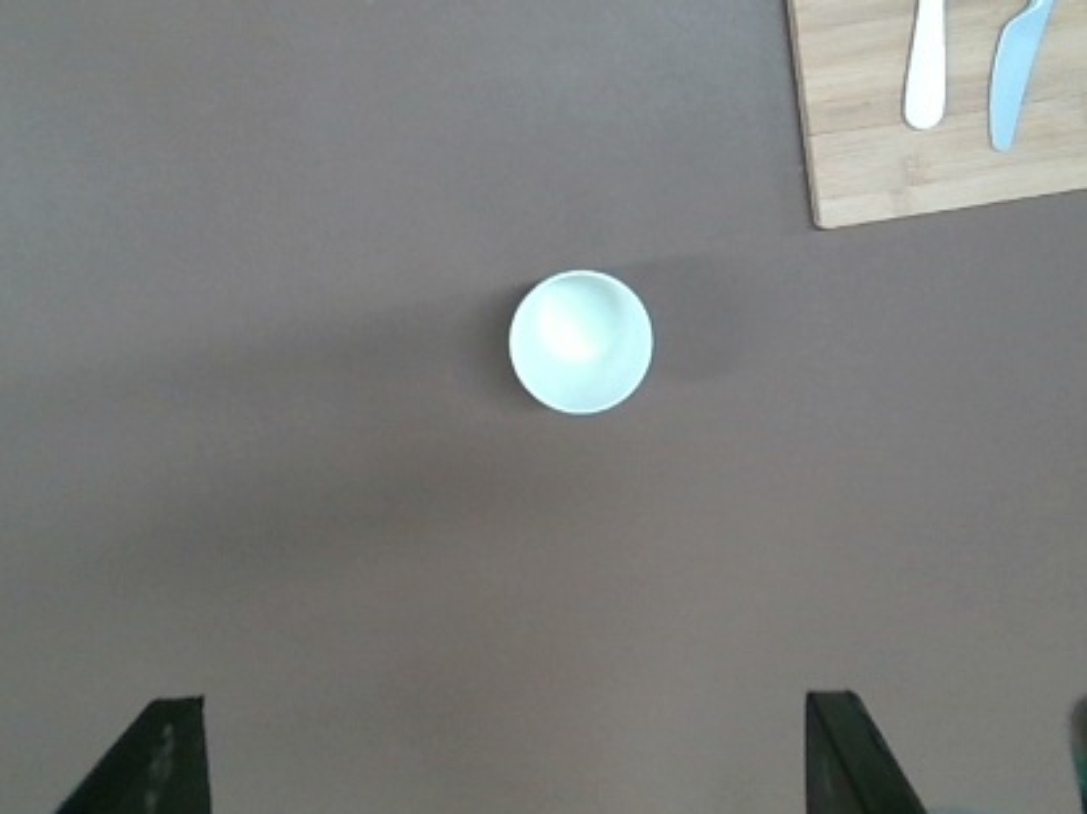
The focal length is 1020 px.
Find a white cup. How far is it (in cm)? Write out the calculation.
Location: (581, 337)
Edge pixels: (510, 342), (652, 342)
Apparent size = 652 - 510 = 142 px
Physical size: about 8.1 cm
Distance = focal length * physical size / apparent size = 1020 * 8.1 / 142 = 58.2 cm
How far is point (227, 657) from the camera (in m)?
0.657
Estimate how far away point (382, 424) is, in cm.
63.2
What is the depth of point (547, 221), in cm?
61.2
